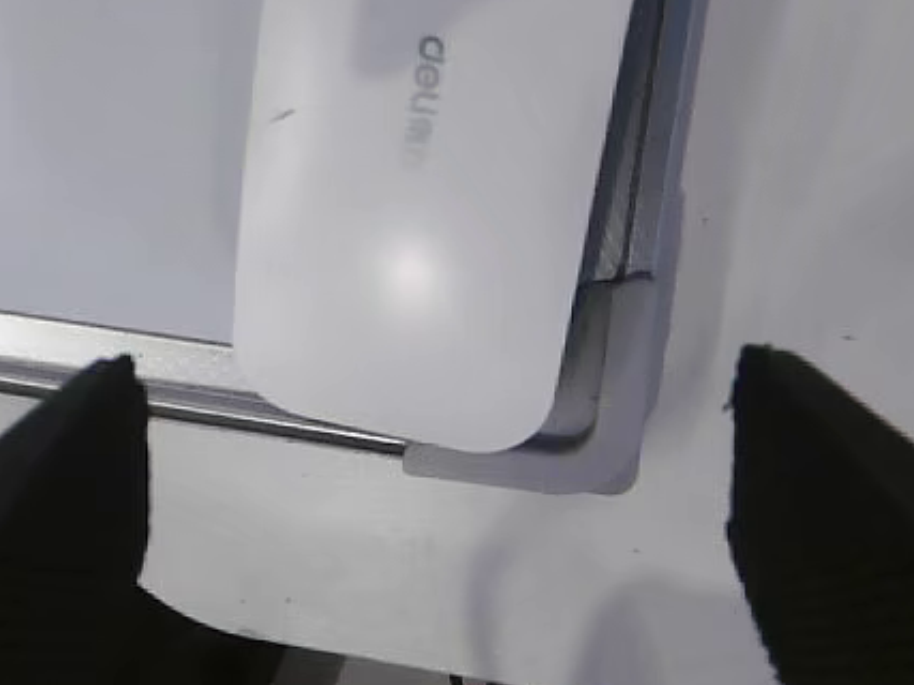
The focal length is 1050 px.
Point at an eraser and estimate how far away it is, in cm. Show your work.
Pixel: (450, 75)
Endpoints: (257, 52), (614, 94)
Size in pixels = √((614 - 257)² + (94 - 52)²) = 359 px
True size ≈ 6.1 cm
Depth = focal length · true size / size in pixels = 1050 · 6.1 / 359 = 17.8 cm
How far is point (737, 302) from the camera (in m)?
0.218
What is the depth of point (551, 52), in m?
0.170
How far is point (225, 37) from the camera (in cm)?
21.6
